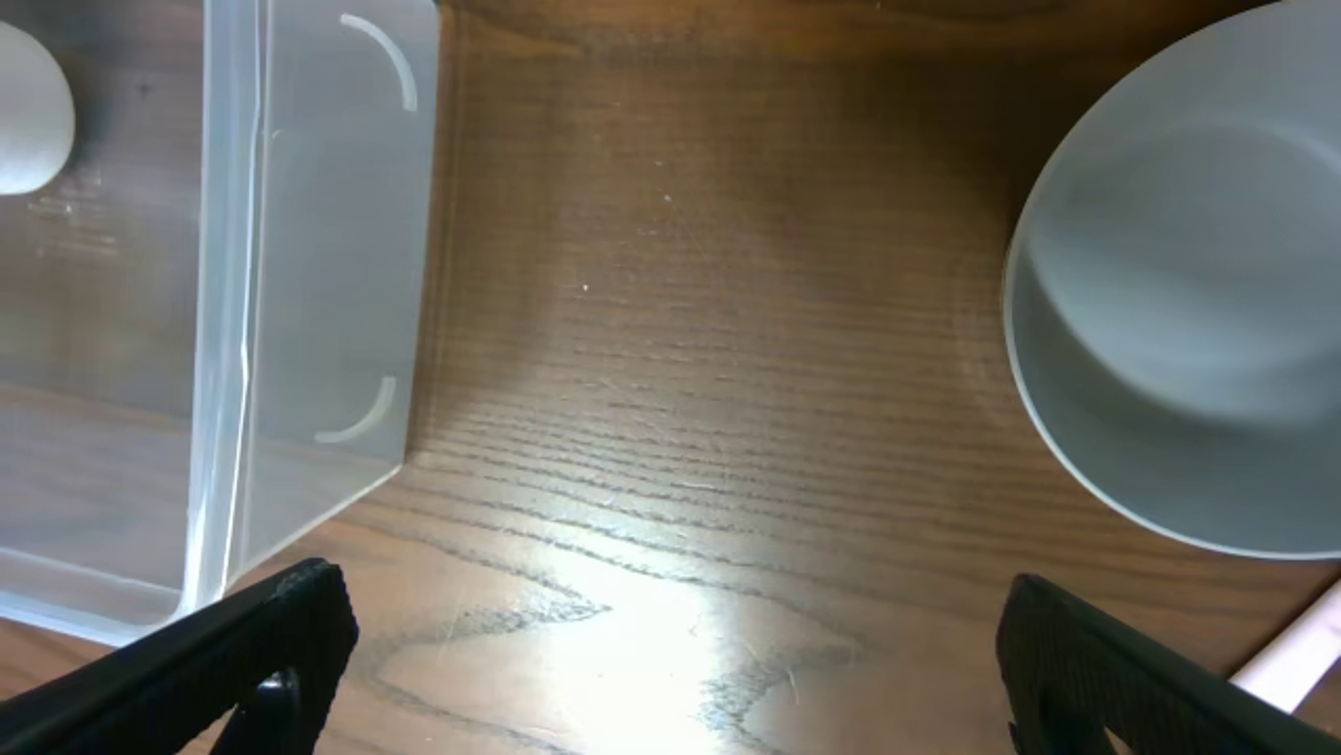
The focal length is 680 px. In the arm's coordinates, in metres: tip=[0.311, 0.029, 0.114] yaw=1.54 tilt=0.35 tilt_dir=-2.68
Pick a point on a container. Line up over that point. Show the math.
Container: pixel (174, 378)
Where the gripper would land: (733, 437)
Error right in the picture ≈ -0.210 m
Error up in the picture ≈ 0.014 m
Picture right, in the arm's axes = (cos(yaw), sin(yaw)) = (cos(1.54), sin(1.54)) = (0.031, 1.000)
Picture up, in the arm's axes = (-sin(yaw), cos(yaw)) = (-1.000, 0.031)
Move = error right × picture right + error up × picture up = -0.210 × (0.031, 1.000) + 0.014 × (-1.000, 0.031) = (-0.021, -0.210) m
New position = tip + move = (0.311, 0.029) + (-0.021, -0.210) = (0.290, -0.181) m
Distance to move = √((-0.021)² + (-0.210)²) = 0.211 m
Lined up already (within 0.02 m)? 0.211 ≥ 0.02, so no
